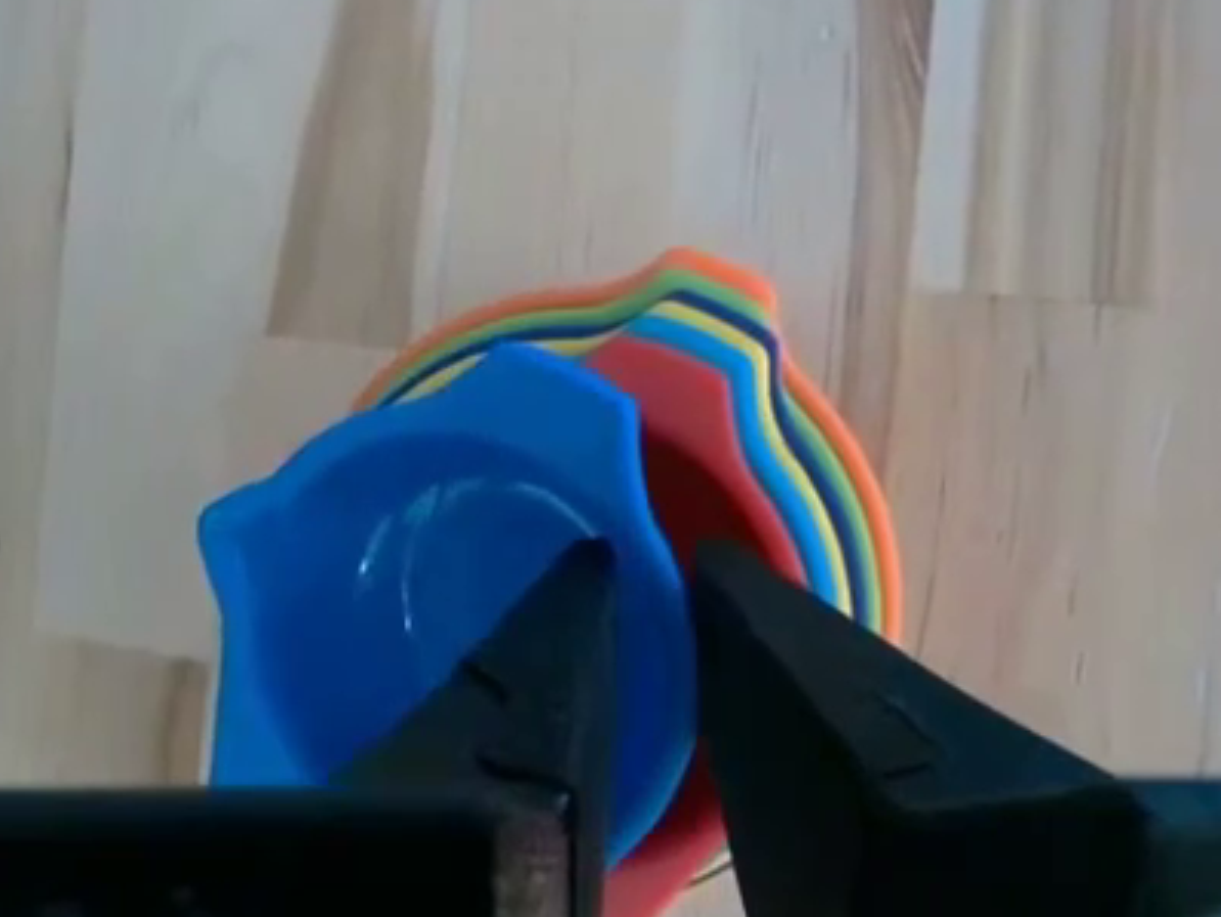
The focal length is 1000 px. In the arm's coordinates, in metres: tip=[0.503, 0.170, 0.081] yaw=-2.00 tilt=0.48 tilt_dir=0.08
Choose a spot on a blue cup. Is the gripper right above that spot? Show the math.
Blue cup: at (421, 599)
Where the gripper would land: (731, 528)
Gap right in the picture ≈ -0.029 m
Gap up in the picture ≈ -0.003 m
Picture right, in the arm's axes = (cos(yaw), sin(yaw)) = (cos(-2.00), sin(-2.00)) = (-0.416, -0.909)
Picture up, in the arm's axes = (-sin(yaw), cos(yaw)) = (0.909, -0.416)
Move = gap right · picture right + gap up · picture up = -0.029 · (-0.416, -0.909) + (-0.003) · (0.909, -0.416) = (0.009, 0.028) m
New position = tip + move = (0.503, 0.170) + (0.009, 0.028) = (0.512, 0.198) m
Distance to move = √(0.009² + 0.028²) = 0.029 m
Lined up (within 0.02 m)? 0.029 ≥ 0.02, so no
